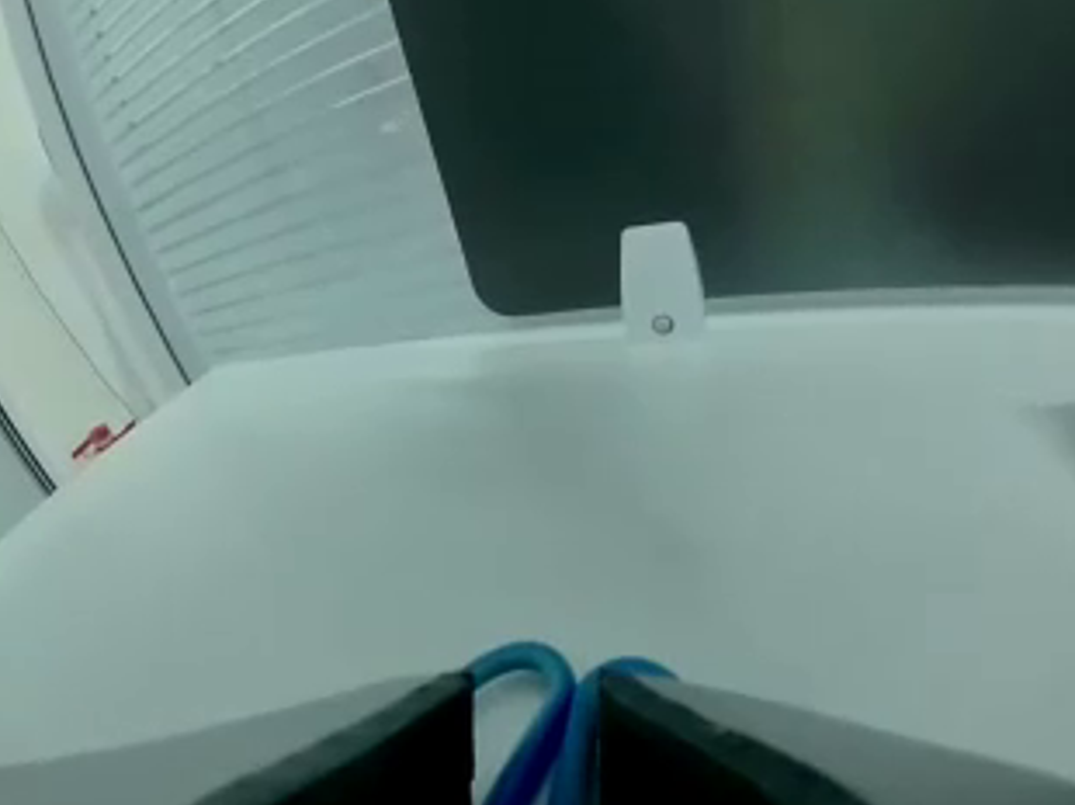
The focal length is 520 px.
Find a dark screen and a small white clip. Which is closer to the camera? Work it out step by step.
Dark screen: pixel (958, 32), depth: about 14.9 cm
Small white clip: pixel (657, 282), depth: about 25.2 cm
Compare the depths: 14.9 < 25.2
Closer to the camera: dark screen
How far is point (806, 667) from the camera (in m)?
0.11
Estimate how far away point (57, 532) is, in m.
0.26
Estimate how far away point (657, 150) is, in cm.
22.2
